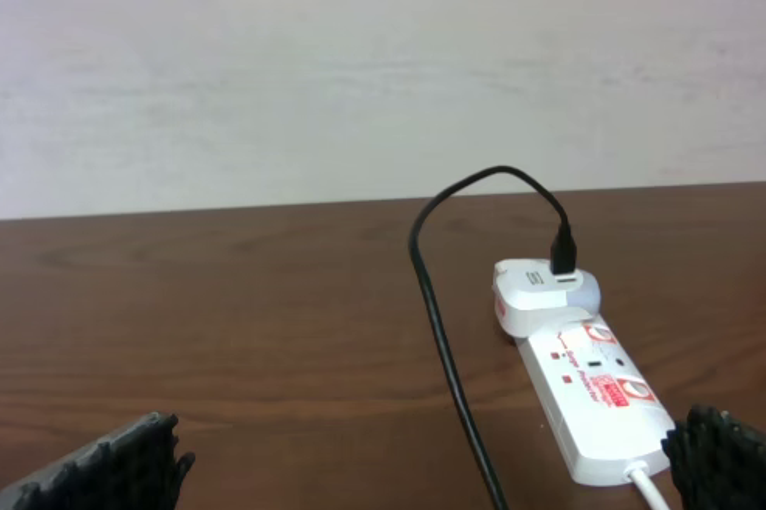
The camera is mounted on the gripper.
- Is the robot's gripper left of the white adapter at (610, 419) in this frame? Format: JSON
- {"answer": true}
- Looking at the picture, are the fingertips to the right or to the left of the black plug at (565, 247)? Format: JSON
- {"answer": "left"}
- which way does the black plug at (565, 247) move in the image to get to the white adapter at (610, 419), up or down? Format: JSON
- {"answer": "down"}
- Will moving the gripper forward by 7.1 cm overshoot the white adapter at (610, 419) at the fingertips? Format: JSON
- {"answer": false}
